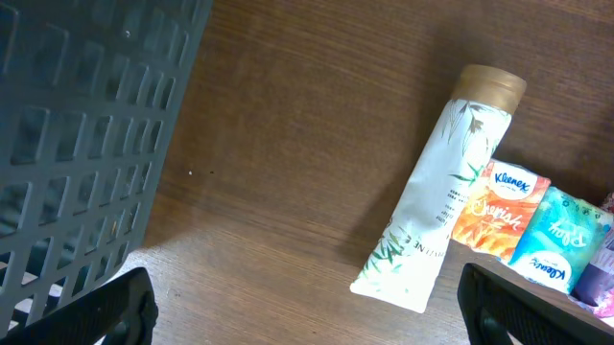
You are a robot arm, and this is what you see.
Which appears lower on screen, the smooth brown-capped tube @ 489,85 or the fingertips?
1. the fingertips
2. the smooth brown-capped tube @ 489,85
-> 1
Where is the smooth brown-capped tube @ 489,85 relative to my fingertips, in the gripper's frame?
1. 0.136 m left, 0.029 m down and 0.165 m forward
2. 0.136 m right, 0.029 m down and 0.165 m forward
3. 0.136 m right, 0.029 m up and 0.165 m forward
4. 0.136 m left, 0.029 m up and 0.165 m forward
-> 3
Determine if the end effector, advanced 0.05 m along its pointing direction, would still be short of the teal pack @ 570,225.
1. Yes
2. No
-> 1
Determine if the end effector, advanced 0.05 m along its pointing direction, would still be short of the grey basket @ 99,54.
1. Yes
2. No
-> 1
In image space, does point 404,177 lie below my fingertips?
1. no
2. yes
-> 1
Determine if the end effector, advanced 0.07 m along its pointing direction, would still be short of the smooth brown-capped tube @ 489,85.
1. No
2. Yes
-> 2
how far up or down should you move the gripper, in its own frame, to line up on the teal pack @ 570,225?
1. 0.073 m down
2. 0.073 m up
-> 1
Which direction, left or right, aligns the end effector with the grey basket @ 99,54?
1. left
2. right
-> 1
